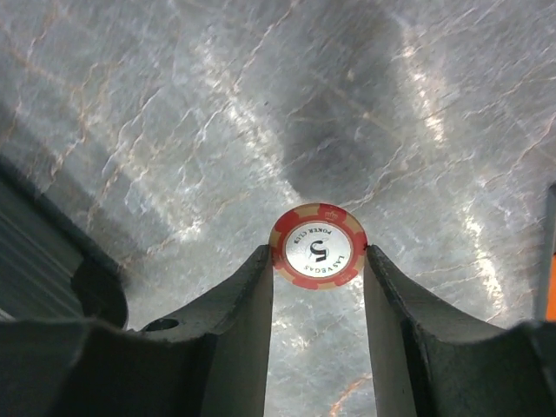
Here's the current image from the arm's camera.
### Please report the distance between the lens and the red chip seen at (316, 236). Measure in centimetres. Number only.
14.2

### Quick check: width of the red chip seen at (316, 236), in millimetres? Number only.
37

